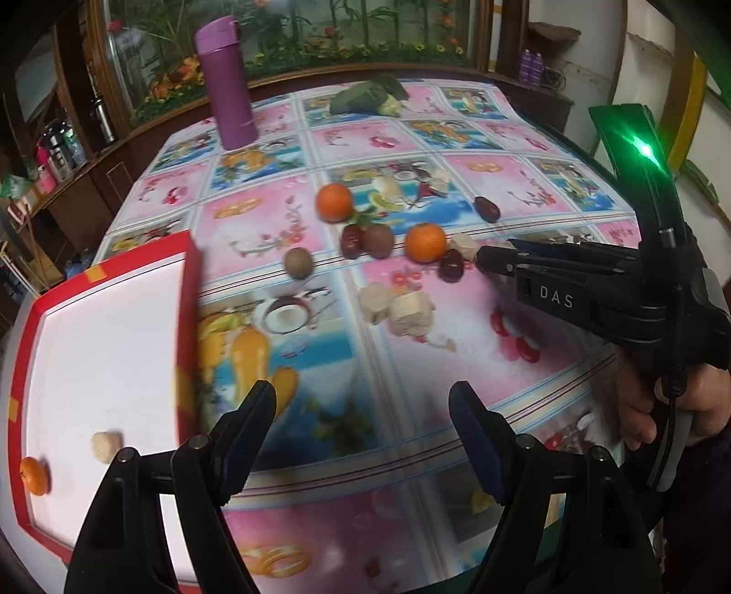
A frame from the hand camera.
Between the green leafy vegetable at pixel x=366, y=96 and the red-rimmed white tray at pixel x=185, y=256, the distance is 0.404 metres.
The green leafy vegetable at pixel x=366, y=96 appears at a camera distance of 0.380 metres.
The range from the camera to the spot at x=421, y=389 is 0.156 metres.
